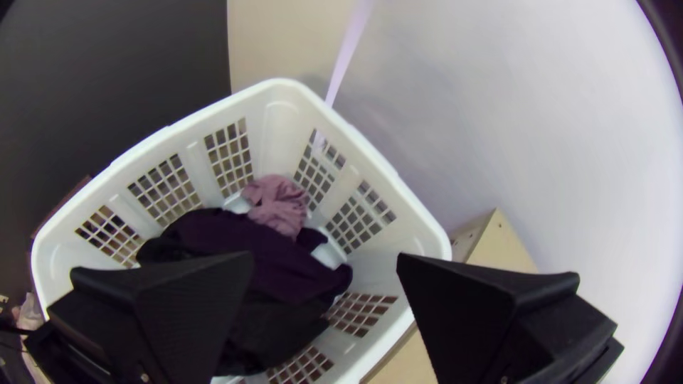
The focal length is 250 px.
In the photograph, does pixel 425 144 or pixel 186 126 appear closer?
pixel 186 126

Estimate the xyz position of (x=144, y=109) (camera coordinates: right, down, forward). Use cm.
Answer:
(-69.0, -33.6, 71.2)

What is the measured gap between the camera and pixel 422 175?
0.541 metres

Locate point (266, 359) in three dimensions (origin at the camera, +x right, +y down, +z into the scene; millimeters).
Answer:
(-91, 256, 317)

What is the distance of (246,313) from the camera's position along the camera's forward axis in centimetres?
33.2

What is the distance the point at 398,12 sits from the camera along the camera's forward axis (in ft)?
1.074

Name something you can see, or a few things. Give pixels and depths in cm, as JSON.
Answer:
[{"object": "crumpled pink cloth", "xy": [275, 206], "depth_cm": 44.4}, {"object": "white basket", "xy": [284, 84], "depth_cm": 38.1}]

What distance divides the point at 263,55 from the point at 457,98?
2.028 feet

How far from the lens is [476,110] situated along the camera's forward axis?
1.143 feet

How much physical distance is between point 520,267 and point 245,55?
3.342 feet

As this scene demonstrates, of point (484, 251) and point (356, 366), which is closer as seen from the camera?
point (356, 366)

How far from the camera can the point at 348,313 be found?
1.211 ft

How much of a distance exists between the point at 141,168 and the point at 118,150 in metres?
0.743

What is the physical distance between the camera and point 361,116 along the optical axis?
0.575 metres

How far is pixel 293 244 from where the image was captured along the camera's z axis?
39.3cm

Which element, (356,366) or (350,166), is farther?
(350,166)

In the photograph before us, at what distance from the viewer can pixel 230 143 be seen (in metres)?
0.410

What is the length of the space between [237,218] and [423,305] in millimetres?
373
